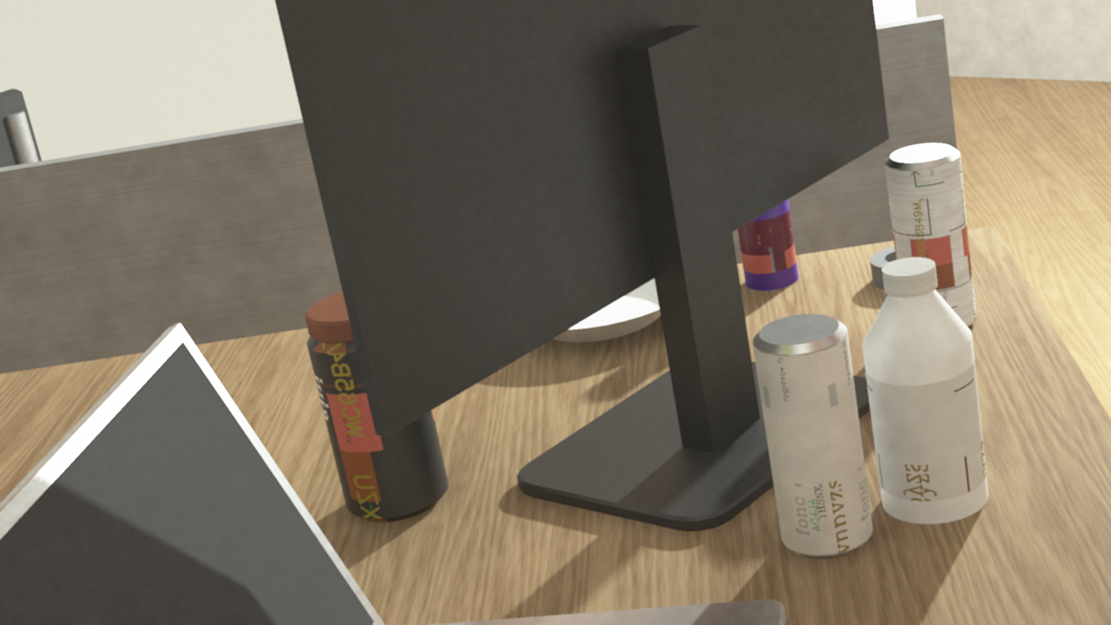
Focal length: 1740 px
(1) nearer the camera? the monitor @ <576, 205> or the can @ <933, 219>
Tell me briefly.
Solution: It looks like the monitor is nearer.
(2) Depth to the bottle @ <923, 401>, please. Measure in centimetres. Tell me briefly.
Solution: About 99.1cm.
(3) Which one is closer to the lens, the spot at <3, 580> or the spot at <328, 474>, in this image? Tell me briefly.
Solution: It looks like the spot at <3, 580> is nearer.
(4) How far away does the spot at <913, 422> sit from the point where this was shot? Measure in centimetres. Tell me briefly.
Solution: Around 99.7cm.
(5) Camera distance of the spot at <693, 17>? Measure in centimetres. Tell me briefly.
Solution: I'd estimate 111.9cm.
